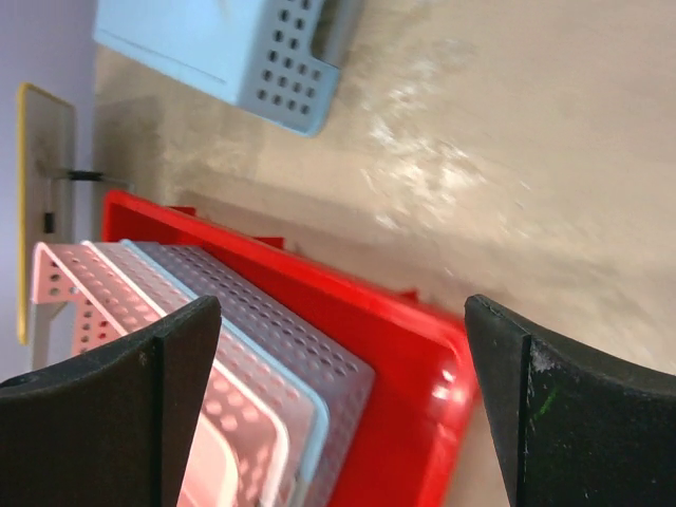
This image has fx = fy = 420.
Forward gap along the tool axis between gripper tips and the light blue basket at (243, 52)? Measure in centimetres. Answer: 22.0 cm from the fingertips.
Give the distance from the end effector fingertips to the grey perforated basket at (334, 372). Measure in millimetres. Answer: Looks like 177 mm.
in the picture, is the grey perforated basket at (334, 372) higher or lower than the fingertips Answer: In the picture, the grey perforated basket at (334, 372) appears lower than the fingertips.
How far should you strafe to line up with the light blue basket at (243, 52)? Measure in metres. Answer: That's 0.072 m to the left.
